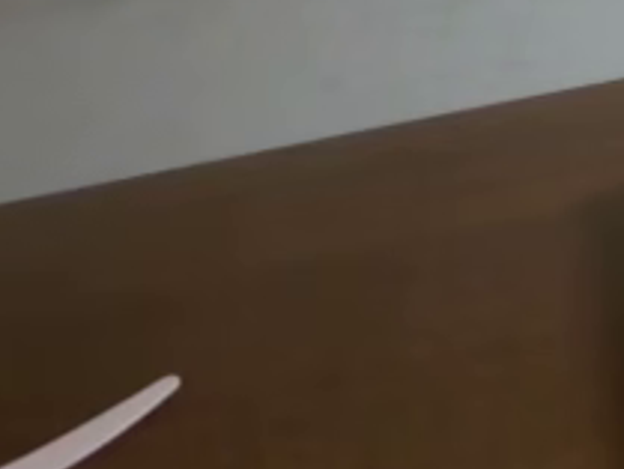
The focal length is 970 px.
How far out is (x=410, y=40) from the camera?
60.5cm

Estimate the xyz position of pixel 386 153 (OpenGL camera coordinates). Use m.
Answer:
(0.047, 0.049, -0.601)

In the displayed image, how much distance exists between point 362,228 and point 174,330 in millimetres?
106

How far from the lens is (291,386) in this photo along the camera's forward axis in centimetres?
42.8

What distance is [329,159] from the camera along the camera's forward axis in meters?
0.618

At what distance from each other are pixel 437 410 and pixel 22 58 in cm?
40.9

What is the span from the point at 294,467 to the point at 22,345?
21.4 centimetres

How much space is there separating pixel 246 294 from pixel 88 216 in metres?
0.192

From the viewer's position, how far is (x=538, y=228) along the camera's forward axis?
0.466 m

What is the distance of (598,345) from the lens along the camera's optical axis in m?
0.376

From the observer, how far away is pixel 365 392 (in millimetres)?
405

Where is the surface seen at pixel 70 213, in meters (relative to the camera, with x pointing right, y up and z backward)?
(-0.149, 0.014, -0.679)

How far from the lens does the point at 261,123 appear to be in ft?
2.152

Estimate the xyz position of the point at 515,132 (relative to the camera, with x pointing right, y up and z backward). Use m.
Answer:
(0.120, 0.060, -0.568)

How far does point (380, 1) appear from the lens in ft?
1.959

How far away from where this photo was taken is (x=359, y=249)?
1.666 ft
